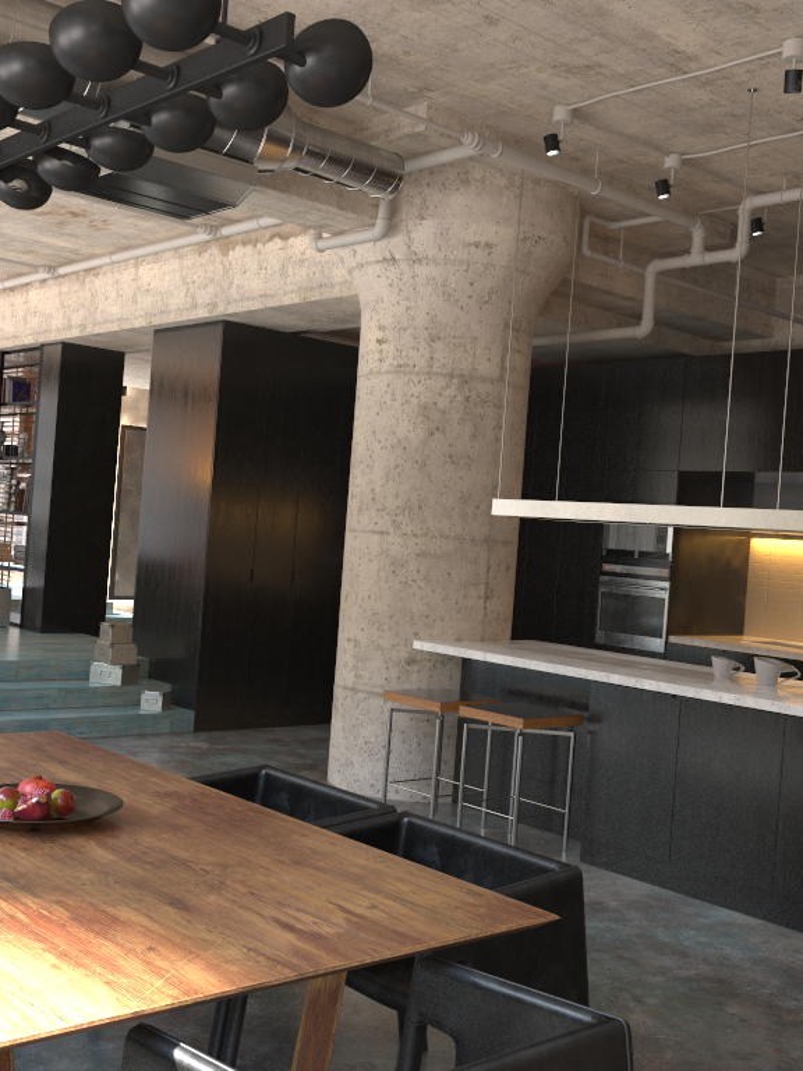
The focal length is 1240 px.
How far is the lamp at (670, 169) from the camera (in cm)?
695.9
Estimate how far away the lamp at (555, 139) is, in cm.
633.1
